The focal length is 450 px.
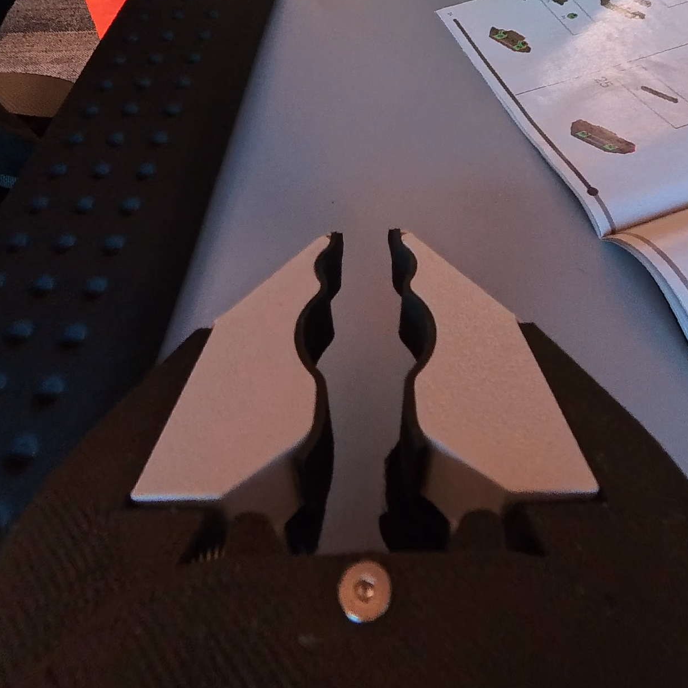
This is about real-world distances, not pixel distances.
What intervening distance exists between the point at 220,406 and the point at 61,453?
0.119 metres

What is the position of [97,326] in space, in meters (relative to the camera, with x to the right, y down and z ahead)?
(-0.096, -0.009, 0.187)

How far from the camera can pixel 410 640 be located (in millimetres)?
51

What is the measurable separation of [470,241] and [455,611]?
17.2cm

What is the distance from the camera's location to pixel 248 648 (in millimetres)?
52

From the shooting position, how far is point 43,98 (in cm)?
41.1

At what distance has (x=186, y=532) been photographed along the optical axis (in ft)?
0.215

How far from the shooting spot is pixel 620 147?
201 mm

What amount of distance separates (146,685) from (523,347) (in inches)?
2.91

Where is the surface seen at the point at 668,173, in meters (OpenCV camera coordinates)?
(0.153, -0.081, 0.191)

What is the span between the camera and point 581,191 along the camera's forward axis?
0.637 feet

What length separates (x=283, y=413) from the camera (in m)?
0.080

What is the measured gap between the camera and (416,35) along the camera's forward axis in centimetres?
25.7

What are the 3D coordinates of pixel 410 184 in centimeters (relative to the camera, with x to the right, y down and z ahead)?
(3.5, -8.2, 21.6)

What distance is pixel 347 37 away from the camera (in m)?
0.265

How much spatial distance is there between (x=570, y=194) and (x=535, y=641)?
20.4 centimetres

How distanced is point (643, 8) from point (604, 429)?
312 millimetres

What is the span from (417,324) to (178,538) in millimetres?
60
